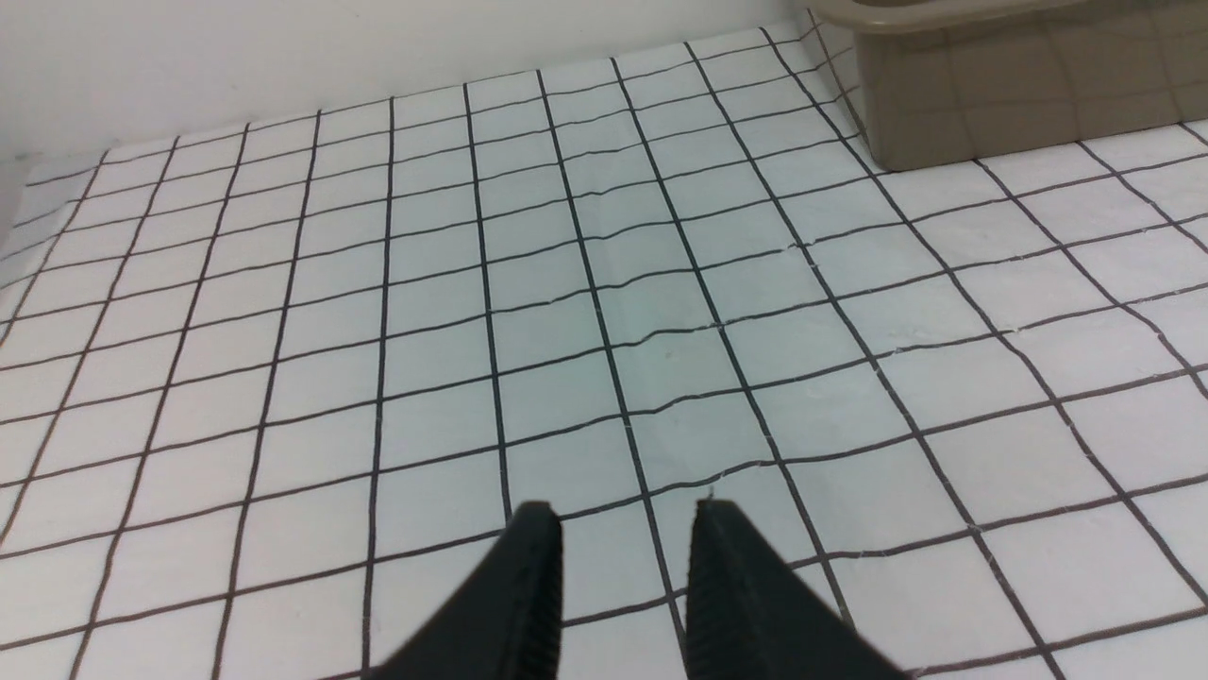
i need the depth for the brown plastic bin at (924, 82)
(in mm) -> About 366 millimetres from the camera.
